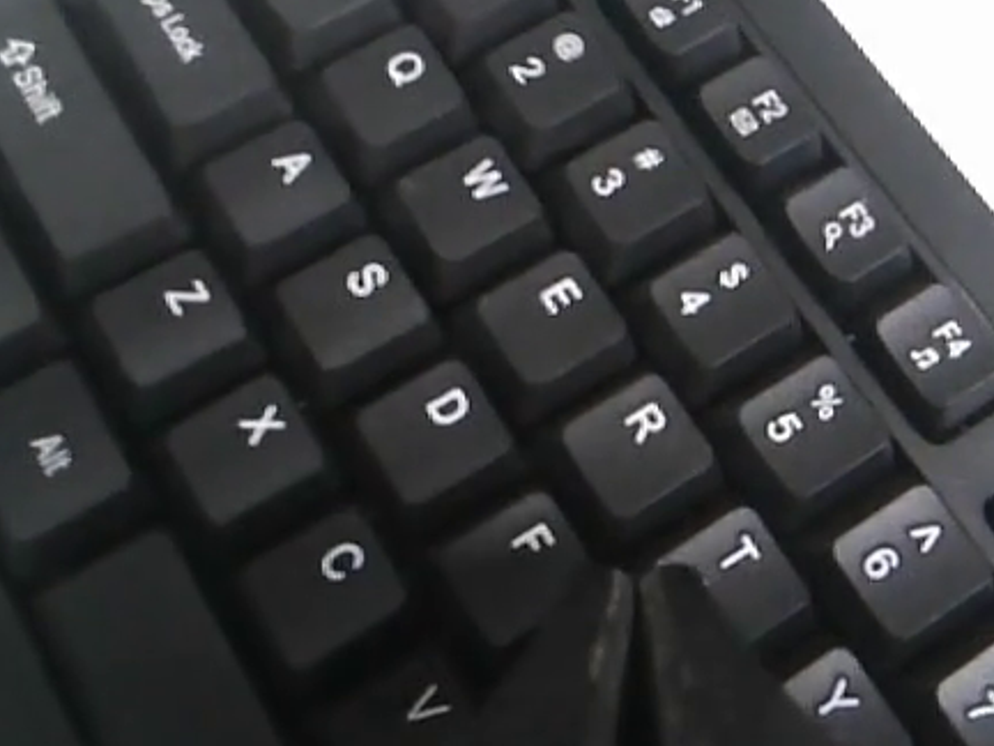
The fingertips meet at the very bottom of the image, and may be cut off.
1. Is the robot's tool lined up with the keyboard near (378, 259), allowing 3 cm of error?
Nope.
2. How far must the jaws travel forward to reach the level of the keyboard (cm)?
About 3.5 cm.
